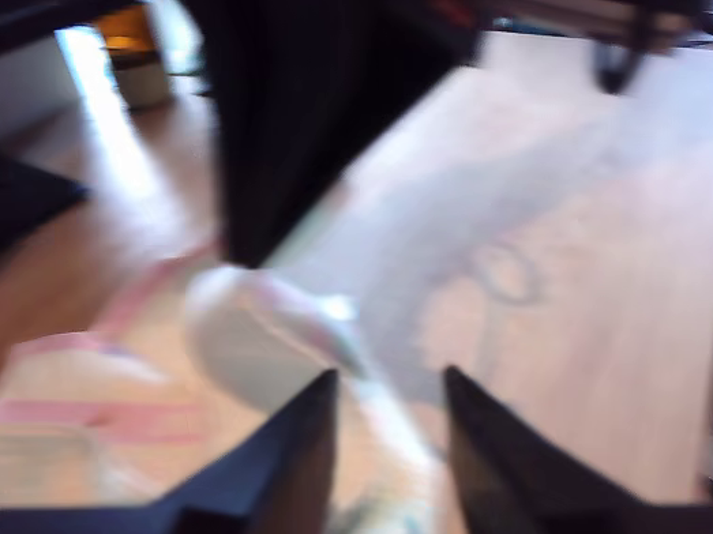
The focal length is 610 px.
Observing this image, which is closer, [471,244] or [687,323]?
[687,323]

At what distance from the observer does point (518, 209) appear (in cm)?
42.4

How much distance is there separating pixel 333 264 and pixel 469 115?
232mm

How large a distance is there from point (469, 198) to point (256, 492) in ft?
1.236

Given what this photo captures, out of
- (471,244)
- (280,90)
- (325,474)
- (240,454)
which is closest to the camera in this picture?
(240,454)

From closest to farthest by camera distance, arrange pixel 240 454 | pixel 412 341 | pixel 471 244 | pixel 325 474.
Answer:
1. pixel 240 454
2. pixel 325 474
3. pixel 412 341
4. pixel 471 244

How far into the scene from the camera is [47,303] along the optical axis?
1.268 feet

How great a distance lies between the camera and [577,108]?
0.535m

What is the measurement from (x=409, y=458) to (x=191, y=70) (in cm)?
53.4

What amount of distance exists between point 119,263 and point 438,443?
0.816 feet

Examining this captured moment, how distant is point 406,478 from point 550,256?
17.8 cm

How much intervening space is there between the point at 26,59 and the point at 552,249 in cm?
51.0

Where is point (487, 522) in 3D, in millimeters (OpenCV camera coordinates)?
(21, 40, 98)

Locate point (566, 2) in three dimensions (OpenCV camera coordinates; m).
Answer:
(0.043, -0.054, 0.125)

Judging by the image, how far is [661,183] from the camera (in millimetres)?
432

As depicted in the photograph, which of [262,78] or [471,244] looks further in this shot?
[471,244]

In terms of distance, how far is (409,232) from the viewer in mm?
413

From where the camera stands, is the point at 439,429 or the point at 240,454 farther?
the point at 439,429

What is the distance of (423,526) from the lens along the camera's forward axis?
25.1cm

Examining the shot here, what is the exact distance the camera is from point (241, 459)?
94mm

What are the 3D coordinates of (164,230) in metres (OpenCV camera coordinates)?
(-0.136, -0.026, 0.439)

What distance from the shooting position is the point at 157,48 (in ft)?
1.946

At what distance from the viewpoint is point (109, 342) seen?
353 mm
